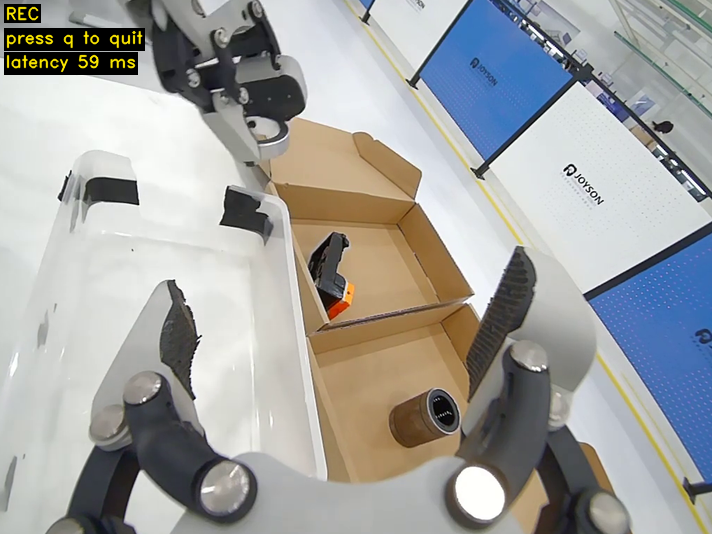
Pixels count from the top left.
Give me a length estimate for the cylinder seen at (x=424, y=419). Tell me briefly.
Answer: 0.083 m or so.
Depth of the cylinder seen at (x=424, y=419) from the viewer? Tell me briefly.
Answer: The camera is 0.365 m from the cylinder seen at (x=424, y=419).
